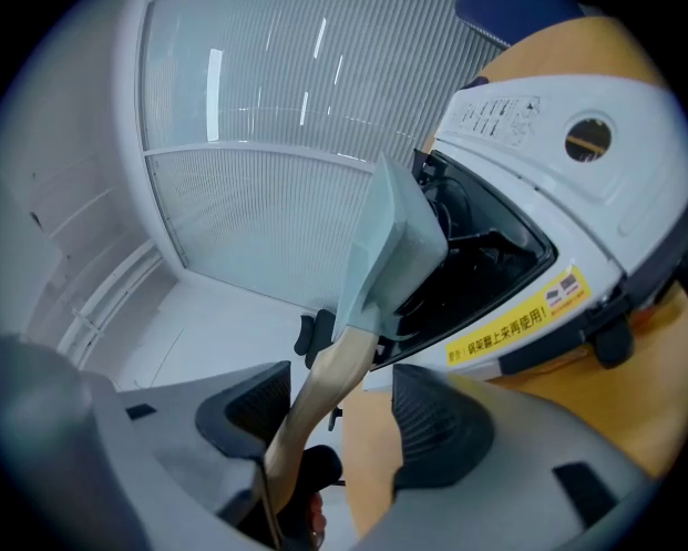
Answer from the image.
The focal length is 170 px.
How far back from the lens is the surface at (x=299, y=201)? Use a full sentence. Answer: From the look of it, the surface at (x=299, y=201) is 75.8 cm from the camera.
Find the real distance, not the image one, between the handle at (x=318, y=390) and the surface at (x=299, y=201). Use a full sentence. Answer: The actual distance between the handle at (x=318, y=390) and the surface at (x=299, y=201) is close to 82.9 cm.
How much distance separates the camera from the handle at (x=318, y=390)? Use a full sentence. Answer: The handle at (x=318, y=390) sits 7.5 cm from the camera.
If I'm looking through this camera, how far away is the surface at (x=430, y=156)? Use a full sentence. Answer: In this image, the depth of the surface at (x=430, y=156) is roughly 15.4 cm.
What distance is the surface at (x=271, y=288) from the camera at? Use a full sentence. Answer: The distance between the lens and the surface at (x=271, y=288) is 128.4 cm.
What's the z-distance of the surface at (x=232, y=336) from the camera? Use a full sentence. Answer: The depth at the surface at (x=232, y=336) is 125.0 cm.
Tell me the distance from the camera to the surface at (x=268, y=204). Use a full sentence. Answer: From the look of it, the surface at (x=268, y=204) is 78.6 cm from the camera.
